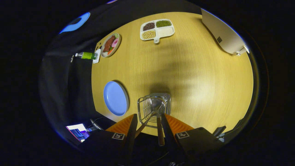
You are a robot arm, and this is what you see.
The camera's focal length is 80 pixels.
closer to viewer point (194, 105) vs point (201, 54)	Point (201, 54)
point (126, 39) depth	13.0 inches
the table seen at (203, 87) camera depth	7.5 inches
